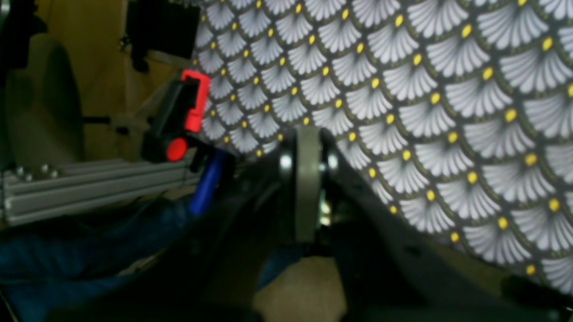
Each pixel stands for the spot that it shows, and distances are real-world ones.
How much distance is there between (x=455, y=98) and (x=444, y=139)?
0.025 m

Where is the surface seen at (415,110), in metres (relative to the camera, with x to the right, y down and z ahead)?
(0.082, -0.032, 0.169)

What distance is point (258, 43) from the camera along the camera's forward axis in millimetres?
226

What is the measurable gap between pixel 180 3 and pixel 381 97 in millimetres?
852

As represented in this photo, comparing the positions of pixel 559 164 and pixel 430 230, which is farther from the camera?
pixel 430 230

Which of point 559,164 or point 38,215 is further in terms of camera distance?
point 38,215

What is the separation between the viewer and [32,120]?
29.28 inches

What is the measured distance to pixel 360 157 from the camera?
19.1 cm

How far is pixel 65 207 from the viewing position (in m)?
0.450

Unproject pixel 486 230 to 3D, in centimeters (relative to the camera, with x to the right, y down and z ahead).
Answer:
(11.8, 4.1, 15.4)

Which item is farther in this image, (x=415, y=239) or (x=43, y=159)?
(x=43, y=159)

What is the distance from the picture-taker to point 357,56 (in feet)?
0.608

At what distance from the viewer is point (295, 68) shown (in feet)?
0.693

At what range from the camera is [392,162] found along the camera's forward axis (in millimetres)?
180

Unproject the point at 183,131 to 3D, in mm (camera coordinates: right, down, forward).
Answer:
(-96, -28, 264)

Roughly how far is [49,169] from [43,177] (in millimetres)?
22

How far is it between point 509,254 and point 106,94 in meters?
1.834

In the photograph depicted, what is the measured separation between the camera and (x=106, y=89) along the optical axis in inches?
60.59

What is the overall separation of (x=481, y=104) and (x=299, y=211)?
5.06 inches

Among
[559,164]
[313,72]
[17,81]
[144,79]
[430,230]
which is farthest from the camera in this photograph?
[144,79]

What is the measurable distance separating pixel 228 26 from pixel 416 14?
15.2 cm

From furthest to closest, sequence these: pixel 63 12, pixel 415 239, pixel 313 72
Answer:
pixel 63 12, pixel 313 72, pixel 415 239

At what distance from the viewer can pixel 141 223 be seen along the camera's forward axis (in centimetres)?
63.4
